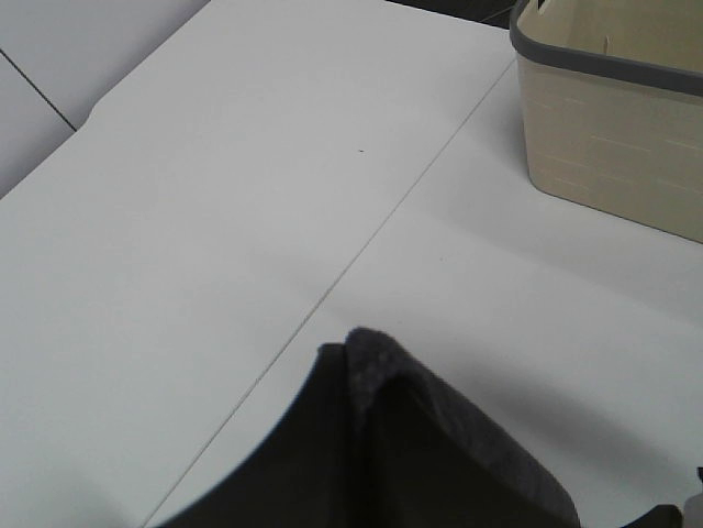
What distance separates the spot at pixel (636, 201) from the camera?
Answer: The spot at pixel (636, 201) sits about 52.4 cm away.
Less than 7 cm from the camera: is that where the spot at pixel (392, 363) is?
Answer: No
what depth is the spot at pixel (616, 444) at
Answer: Depth: 45.3 cm.
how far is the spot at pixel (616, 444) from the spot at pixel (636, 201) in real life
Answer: That's roughly 22.4 cm.
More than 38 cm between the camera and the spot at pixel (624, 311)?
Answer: Yes
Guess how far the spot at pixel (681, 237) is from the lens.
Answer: 53.0 cm, roughly.
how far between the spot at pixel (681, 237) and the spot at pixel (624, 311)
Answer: Looks like 9.8 cm.
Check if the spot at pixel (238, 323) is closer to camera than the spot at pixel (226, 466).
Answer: No
